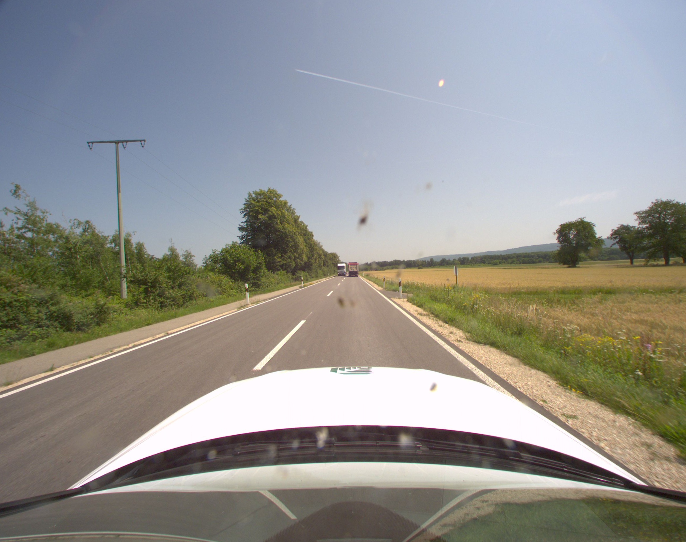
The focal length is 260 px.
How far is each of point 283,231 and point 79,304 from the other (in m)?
34.6

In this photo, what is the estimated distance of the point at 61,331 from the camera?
7802 mm

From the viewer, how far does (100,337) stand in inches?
339

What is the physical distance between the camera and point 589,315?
28.0ft

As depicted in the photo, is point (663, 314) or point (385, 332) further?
point (663, 314)

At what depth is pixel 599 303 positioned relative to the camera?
11.6 metres

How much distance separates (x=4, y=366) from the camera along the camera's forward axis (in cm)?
577

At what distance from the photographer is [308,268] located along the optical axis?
224 feet

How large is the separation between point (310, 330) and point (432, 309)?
5136 millimetres

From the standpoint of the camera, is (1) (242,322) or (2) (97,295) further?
(2) (97,295)

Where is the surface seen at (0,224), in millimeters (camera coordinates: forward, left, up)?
(25712, 34842, 4412)

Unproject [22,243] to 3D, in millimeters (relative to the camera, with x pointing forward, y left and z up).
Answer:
(23635, 29964, 2368)

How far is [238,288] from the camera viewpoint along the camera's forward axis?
76.4 feet

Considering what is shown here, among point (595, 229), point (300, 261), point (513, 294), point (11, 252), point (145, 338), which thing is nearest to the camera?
point (145, 338)

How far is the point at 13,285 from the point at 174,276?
8137 millimetres

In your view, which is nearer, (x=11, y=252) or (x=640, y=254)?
(x=11, y=252)

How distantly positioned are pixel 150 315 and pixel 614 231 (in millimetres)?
103949

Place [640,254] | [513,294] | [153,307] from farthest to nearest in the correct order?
1. [640,254]
2. [513,294]
3. [153,307]

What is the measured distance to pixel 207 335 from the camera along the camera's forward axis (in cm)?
676

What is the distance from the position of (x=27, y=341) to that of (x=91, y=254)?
30.5 metres

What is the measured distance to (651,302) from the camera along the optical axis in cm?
991

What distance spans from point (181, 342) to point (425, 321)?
6.54 m

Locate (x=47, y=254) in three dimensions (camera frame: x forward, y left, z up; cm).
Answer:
(2527, 2959, 143)
